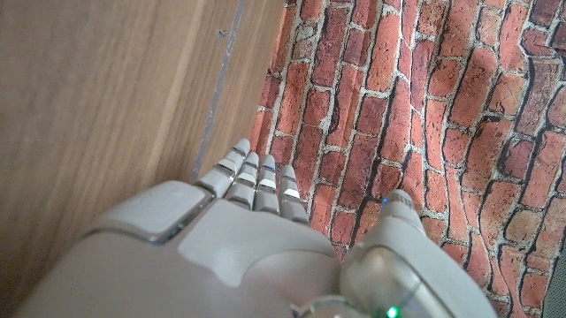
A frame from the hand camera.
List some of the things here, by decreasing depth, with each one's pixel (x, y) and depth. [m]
1. brick print cloth: [458, 106], 0.524 m
2. brown wooden board: [103, 102], 0.108 m

